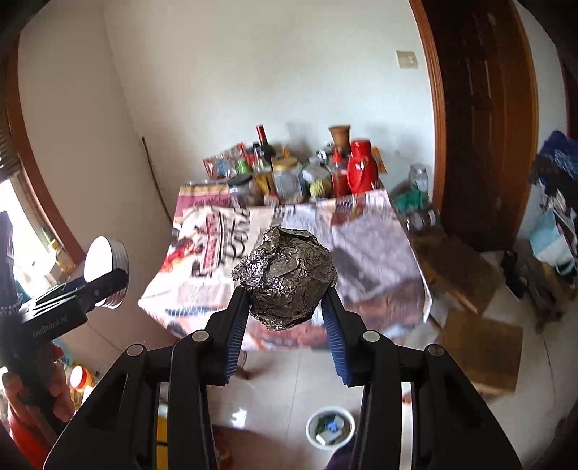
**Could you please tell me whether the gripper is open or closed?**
The gripper looks partly closed, with its jaws holding something between their tips.

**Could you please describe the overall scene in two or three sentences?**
The photo shows a room with pale walls, a shiny light floor and a dark wooden door on the right. A table covered with a printed cloth stands against the back wall, with bottles, jars and a red flask lined up along its far edge. In the foreground, a black gripper holds a crumpled silvery ball.

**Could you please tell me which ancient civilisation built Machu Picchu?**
Machu Picchu was built by the Inca civilisation in the fifteenth century.

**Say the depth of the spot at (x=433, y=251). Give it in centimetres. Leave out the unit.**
76.7

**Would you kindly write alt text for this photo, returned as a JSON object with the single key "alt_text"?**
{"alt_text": "A black gripper holds a crumpled foil ball in front of a cloth-covered table with bottles and jars along the wall."}

